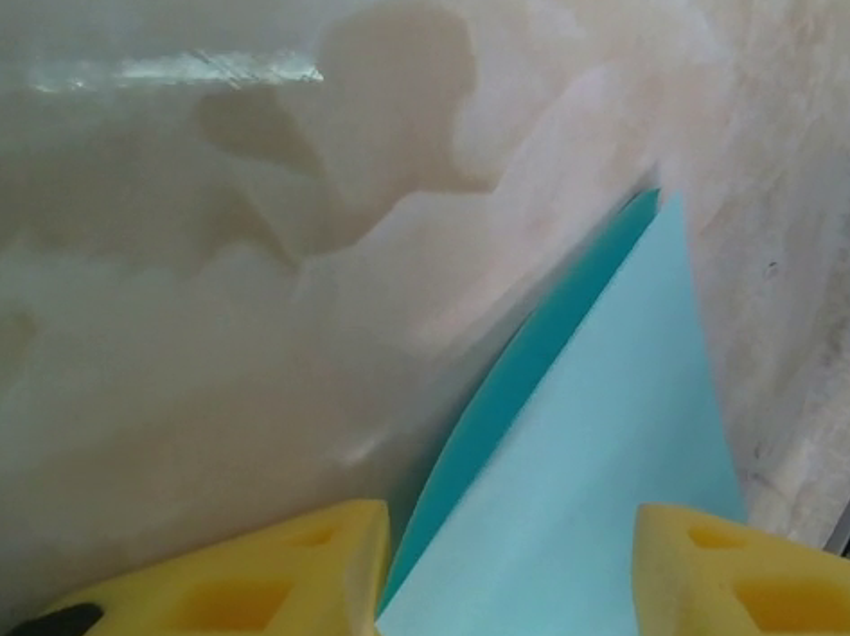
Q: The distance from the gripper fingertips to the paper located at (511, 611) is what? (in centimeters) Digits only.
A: 5.8
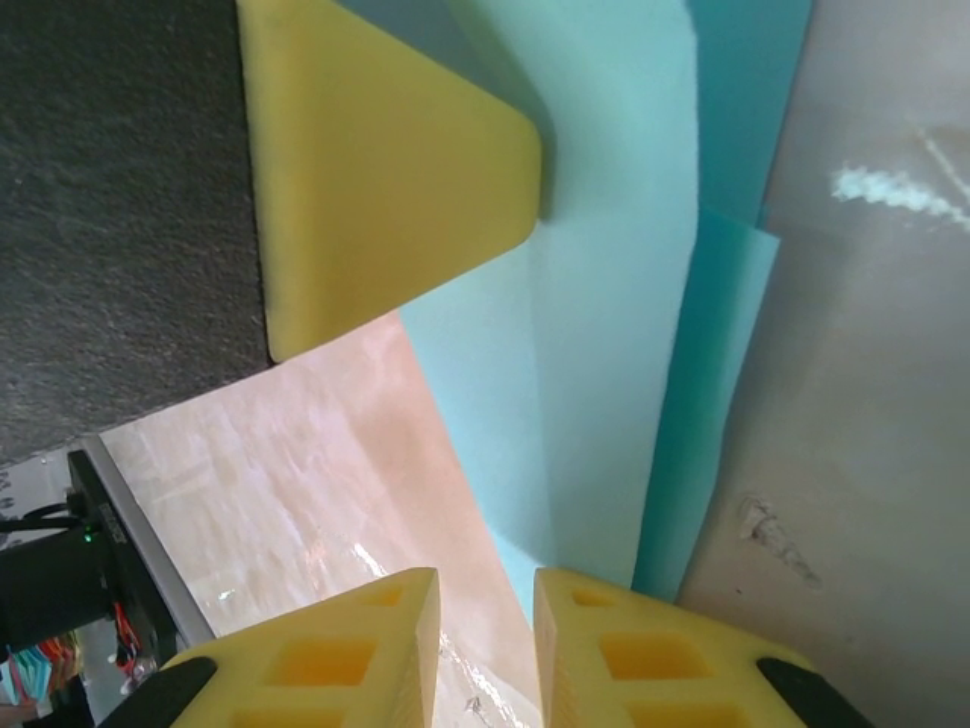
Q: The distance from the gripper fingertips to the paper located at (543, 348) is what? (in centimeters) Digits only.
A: 4.0
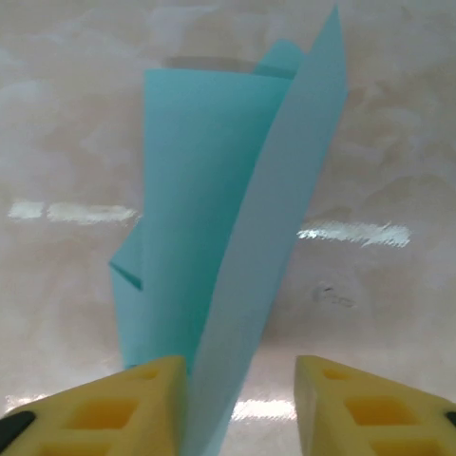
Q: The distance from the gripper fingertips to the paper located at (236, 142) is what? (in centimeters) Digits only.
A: 6.8
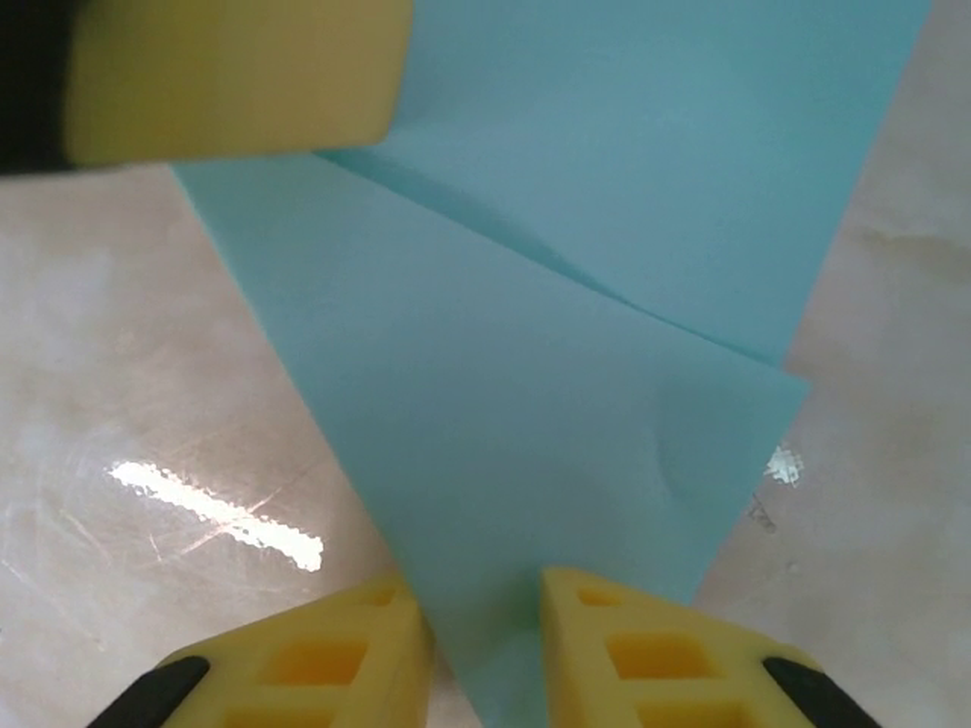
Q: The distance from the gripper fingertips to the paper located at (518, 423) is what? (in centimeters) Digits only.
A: 2.7
